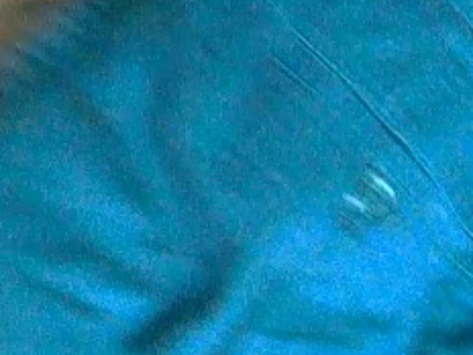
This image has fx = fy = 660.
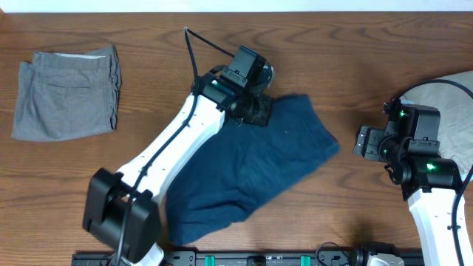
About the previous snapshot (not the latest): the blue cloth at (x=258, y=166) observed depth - 25.3 cm
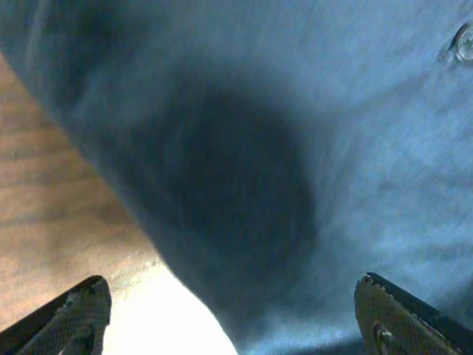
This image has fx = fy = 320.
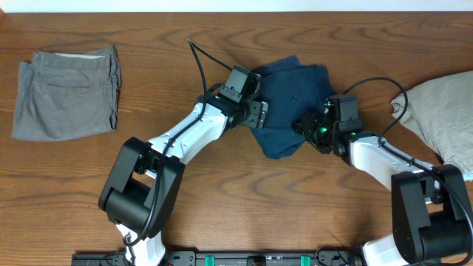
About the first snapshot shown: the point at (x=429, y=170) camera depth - 27.1 cm
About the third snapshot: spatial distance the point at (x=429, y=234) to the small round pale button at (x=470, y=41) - 9.0 cm
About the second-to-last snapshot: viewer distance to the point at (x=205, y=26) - 13.0 cm
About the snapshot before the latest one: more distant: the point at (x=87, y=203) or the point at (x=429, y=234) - the point at (x=429, y=234)
